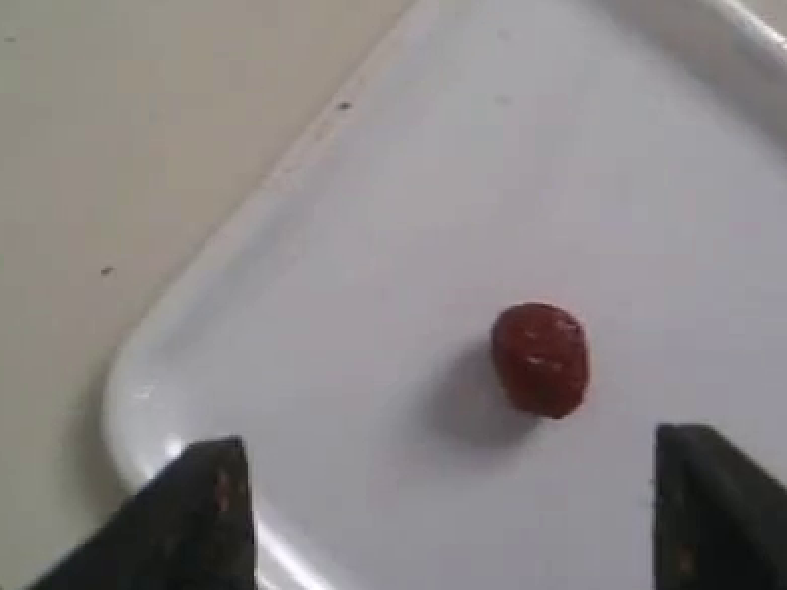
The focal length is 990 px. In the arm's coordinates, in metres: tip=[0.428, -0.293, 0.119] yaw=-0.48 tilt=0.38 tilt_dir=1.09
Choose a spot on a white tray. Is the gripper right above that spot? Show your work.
White tray: at (580, 129)
Spot straight below the gripper: (439, 378)
Offset right in the picture ≈ 0.036 m
Offset up in the picture ≈ 0.065 m
Picture right, in the arm's axes = (cos(yaw), sin(yaw)) = (cos(-0.48), sin(-0.48)) = (0.887, -0.462)
Picture up, in the arm's axes = (-sin(yaw), cos(yaw)) = (0.462, 0.887)
Move = offset right * picture right + offset up * picture up = 0.036 * (0.887, -0.462) + 0.065 * (0.462, 0.887) = (0.062, 0.041) m
New position = tip + move = (0.428, -0.293) + (0.062, 0.041) = (0.490, -0.252) m
Distance to move = sqrt(0.062^2 + 0.041^2) = 0.074 m
Lined up (within 0.02 m)? 0.074 >= 0.02, so no
